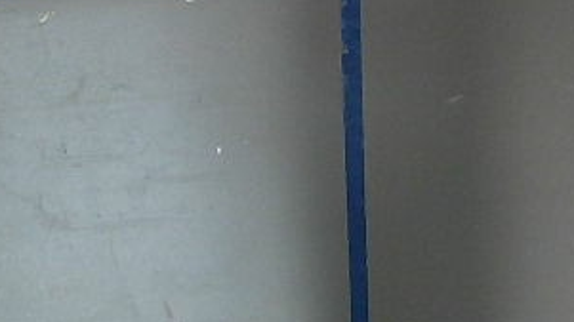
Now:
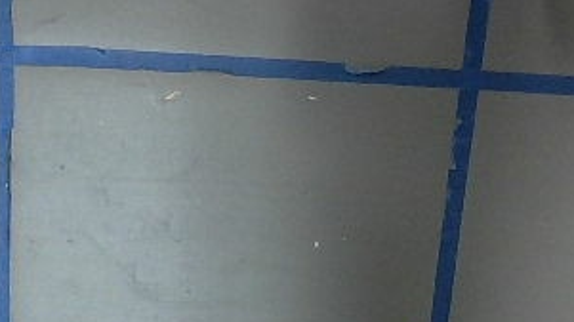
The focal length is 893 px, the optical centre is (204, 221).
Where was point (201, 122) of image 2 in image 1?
[81, 41]
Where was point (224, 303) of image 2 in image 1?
[135, 223]
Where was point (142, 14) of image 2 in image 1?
out of view
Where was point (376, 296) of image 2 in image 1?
[288, 195]
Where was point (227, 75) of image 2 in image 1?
out of view
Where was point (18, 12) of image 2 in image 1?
out of view
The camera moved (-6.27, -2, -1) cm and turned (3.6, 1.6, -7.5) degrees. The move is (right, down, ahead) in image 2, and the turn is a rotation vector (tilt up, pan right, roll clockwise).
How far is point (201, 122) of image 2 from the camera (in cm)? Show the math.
Same point in image 1: (81, 41)
Lens distortion: small
Without the rotation = (81, 41) rotated by (-3.6, -1.6, 7.5) degrees = (78, 82)
Disparity in x = 78 − 201 = -123 px
Pixels from centre = 78 − 204 = -126 px
Depth = (focal length × move right − pixels from centre × move ahead) / disparity = (893 × (-6.27) − (-126) × (-1)) / (-123) = (-5599.11 − 126) / (-123) = -5725.11 / (-123) = 46.5 cm
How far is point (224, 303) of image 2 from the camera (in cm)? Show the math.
Same point in image 1: (135, 223)
Lens distortion: small
Without the rotation = (135, 223) rotated by (-3.6, -1.6, 7.5) degrees = (106, 268)
Disparity in x = 106 − 224 = -118 px
Pixels from centre = 106 − 204 = -98 px
Depth = (focal length × move right − pixels from centre × move ahead) / disparity = (893 × (-6.27) − (-98) × (-1)) / (-118) = (-5599.11 − 98) / (-118) = -5697.11 / (-118) = 48.3 cm
